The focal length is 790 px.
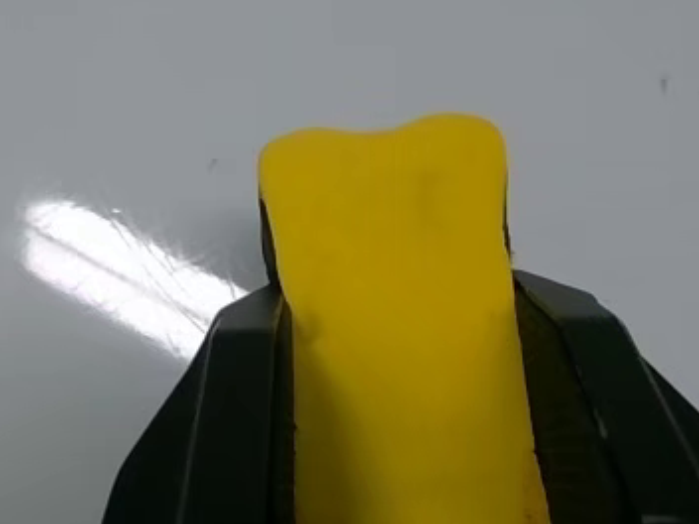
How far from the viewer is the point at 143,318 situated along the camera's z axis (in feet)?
0.476

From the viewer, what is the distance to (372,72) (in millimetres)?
161

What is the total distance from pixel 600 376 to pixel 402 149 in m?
0.043

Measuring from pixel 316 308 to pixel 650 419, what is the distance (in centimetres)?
4.0

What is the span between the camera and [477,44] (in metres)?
0.162

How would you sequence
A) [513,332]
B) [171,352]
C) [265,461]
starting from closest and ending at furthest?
1. [265,461]
2. [513,332]
3. [171,352]

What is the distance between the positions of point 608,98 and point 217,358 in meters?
0.107

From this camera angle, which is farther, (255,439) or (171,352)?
(171,352)

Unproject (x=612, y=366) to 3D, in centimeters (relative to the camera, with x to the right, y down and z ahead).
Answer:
(2.6, 1.0, 7.7)

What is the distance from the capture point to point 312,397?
92 mm

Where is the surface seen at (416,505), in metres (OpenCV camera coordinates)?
(0.007, 0.027, 0.087)

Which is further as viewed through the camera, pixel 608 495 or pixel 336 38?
pixel 336 38

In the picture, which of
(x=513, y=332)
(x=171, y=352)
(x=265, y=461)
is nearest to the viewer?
(x=265, y=461)

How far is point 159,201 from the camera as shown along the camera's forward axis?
0.153 metres

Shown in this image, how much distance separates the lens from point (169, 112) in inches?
6.35

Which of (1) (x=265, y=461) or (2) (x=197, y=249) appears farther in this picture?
(2) (x=197, y=249)

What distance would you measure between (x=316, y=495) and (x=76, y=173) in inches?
3.82

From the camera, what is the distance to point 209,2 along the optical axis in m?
0.172

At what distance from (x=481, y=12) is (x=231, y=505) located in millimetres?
130

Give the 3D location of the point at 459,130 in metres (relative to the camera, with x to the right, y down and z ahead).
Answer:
(0.015, -0.018, 0.106)

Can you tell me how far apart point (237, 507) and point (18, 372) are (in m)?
0.096

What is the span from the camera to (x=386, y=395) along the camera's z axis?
0.297ft

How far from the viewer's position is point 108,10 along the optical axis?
0.568ft
